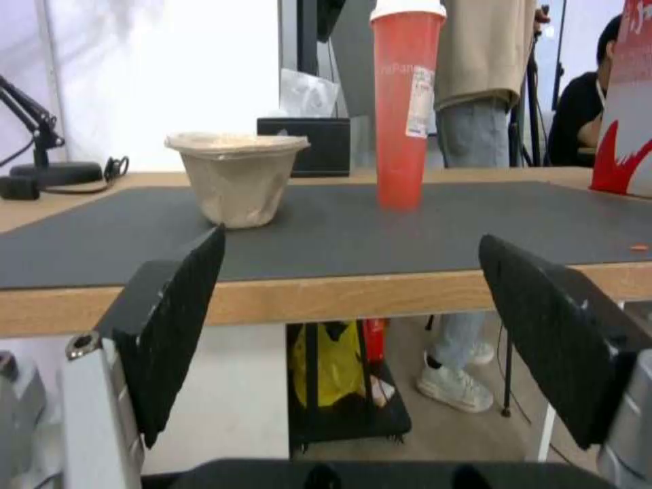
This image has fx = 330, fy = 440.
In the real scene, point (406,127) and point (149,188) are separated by 44.3 cm, point to point.
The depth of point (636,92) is 48.0 cm.
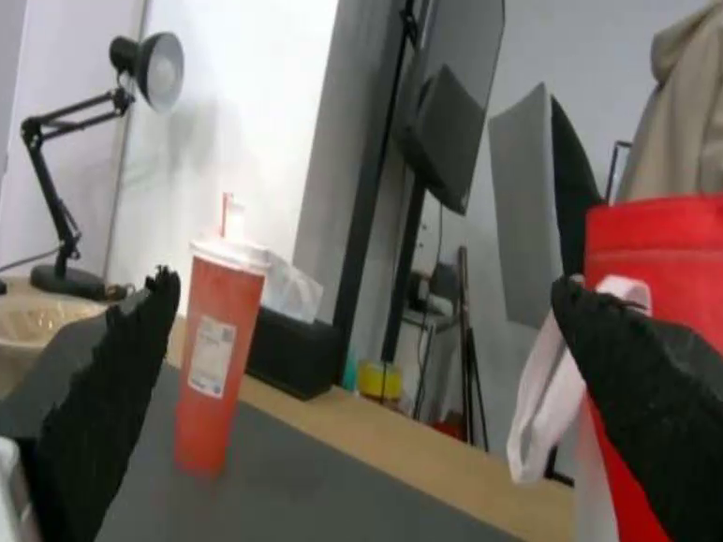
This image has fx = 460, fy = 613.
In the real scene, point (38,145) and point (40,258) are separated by 33.9 cm, point to point.
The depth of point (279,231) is 99.6 cm.
